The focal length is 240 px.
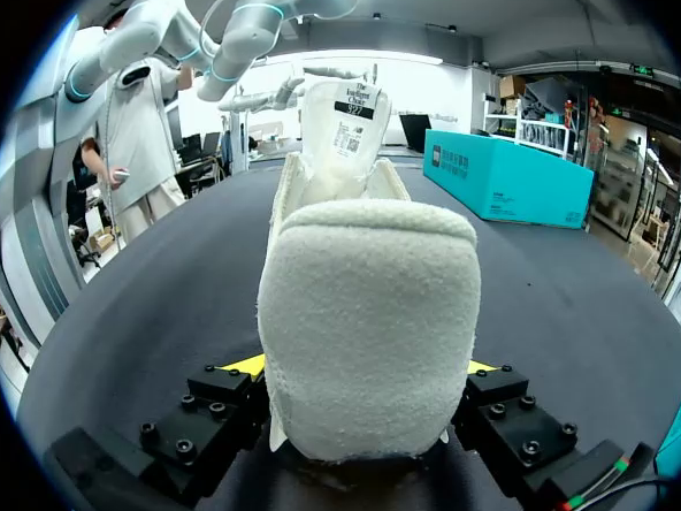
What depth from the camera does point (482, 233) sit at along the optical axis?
30.9cm

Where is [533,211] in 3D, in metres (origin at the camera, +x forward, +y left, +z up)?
(0.336, -0.351, 0.087)

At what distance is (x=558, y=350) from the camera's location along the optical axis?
4.81 inches

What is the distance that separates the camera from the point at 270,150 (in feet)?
12.863

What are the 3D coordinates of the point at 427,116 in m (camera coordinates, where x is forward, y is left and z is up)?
(1.084, -0.448, 0.752)

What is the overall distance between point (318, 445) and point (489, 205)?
40.5cm

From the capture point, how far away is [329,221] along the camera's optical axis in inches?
2.29

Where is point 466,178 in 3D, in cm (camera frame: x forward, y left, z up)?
(40.1, -23.7, 15.0)

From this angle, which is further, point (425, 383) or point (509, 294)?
point (509, 294)

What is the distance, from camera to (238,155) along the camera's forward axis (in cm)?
189.7

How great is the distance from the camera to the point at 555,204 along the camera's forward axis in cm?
32.3

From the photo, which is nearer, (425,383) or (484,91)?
(425,383)

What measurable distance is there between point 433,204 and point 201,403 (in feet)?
1.445

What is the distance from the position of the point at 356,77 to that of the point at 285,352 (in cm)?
173.7

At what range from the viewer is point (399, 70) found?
11.643ft

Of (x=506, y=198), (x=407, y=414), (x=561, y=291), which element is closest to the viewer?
(x=407, y=414)

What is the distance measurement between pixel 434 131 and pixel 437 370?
0.632 m

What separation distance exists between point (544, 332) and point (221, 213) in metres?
0.508

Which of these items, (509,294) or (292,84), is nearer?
(509,294)

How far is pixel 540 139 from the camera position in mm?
2263

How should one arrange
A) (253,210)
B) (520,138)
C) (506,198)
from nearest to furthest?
(506,198) → (253,210) → (520,138)

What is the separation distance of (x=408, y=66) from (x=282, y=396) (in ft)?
17.123

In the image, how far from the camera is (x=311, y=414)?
0.061m
